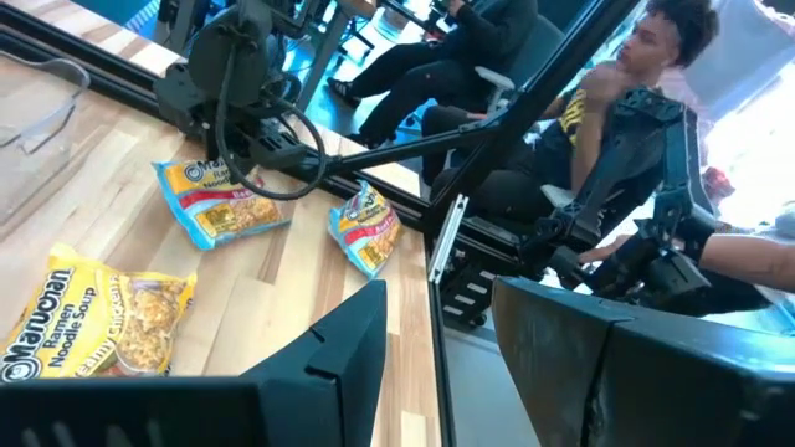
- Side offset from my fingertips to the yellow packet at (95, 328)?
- Left by 26.3 cm
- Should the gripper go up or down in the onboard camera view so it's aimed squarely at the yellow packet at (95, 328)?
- Down
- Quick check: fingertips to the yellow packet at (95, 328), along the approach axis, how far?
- 18.2 cm
